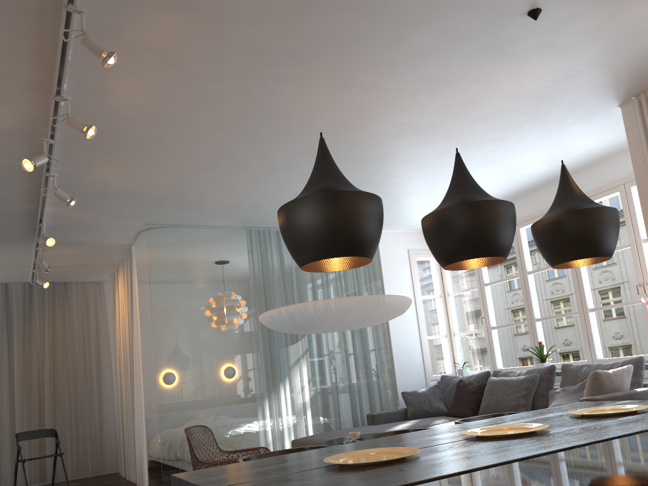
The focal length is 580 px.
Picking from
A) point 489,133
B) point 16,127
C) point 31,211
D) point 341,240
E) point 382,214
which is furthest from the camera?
point 31,211

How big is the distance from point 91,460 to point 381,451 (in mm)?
6986

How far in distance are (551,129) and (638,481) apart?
4.85 meters

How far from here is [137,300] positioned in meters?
6.71

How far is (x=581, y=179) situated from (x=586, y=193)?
170mm

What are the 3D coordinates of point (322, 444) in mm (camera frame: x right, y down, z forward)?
(-16, 1642, 4669)

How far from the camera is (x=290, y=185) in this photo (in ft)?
17.9

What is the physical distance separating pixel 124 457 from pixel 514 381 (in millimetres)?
4916

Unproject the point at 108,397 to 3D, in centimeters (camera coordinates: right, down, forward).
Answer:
(-307, 220, 819)

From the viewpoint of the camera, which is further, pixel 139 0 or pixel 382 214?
pixel 139 0

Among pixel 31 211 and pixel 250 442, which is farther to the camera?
pixel 250 442

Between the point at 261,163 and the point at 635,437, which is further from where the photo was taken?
the point at 261,163

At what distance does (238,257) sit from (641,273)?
4034mm

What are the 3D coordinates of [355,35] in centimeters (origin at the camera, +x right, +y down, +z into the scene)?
(17, -112, 324)

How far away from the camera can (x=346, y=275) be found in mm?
7096

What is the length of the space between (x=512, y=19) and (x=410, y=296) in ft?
15.1

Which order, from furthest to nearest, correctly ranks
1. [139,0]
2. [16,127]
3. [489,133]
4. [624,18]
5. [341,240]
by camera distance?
[489,133] → [16,127] → [624,18] → [139,0] → [341,240]

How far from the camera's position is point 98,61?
3.21 metres

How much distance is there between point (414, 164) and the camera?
5.28 m

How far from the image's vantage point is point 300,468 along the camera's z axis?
206cm

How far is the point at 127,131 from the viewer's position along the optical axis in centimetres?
404

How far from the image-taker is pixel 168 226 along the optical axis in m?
6.23

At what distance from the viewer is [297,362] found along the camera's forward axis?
6503 mm
